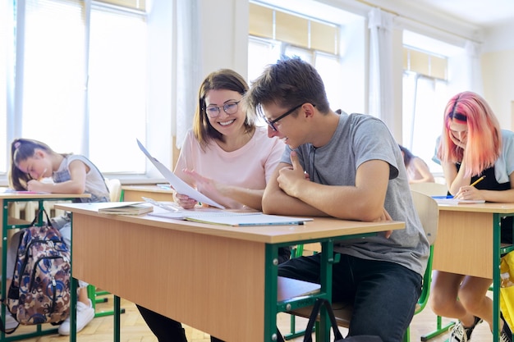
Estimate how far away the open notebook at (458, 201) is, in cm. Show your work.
Endpoints: (435, 200), (484, 200)
True size ≈ 21.7 cm
Size in the image = 484 − 435 = 49 px
Focal length ≈ 500 px
Distance = focal length × true size / size in the image = 500 × 21.7 / 49 = 221.4 cm
